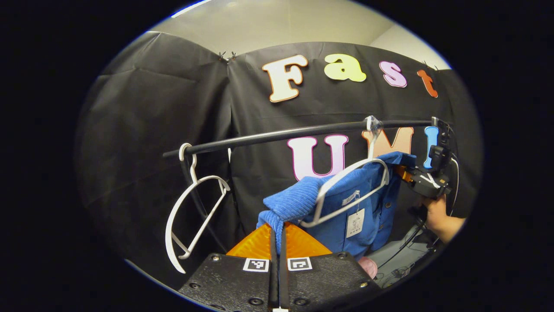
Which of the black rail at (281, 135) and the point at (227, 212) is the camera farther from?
The point at (227, 212) is more distant.

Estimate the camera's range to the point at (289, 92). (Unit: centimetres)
That's 72 centimetres.

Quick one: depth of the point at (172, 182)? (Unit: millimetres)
The point at (172, 182) sits about 394 millimetres away.

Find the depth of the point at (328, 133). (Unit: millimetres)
The point at (328, 133) sits about 219 millimetres away.

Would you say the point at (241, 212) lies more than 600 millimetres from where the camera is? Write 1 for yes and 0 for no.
1

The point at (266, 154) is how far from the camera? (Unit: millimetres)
I'd say 781 millimetres.

